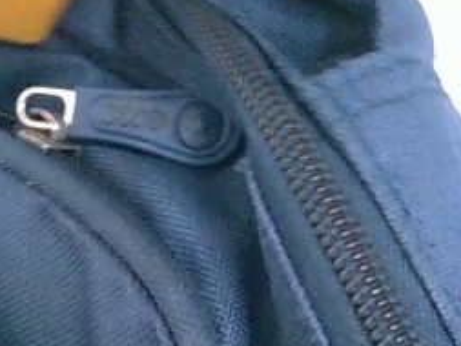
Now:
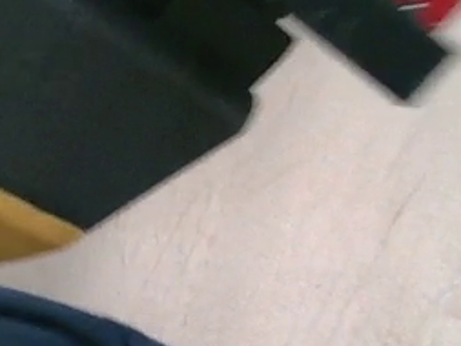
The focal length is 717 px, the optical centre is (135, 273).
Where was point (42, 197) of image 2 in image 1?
moved
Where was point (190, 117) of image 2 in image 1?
moved
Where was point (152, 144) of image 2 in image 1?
moved
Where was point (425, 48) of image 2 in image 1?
moved
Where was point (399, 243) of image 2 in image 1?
out of view
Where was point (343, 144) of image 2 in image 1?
out of view
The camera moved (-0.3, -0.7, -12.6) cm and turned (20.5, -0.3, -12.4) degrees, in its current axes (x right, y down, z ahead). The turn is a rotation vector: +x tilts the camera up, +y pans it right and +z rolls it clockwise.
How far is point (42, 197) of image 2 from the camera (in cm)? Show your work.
Match in image 1: it moved, so can't triangulate
Depth ~ 11.0 cm
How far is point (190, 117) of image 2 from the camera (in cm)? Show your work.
Match in image 1: it moved, so can't triangulate
Depth ~ 9.8 cm
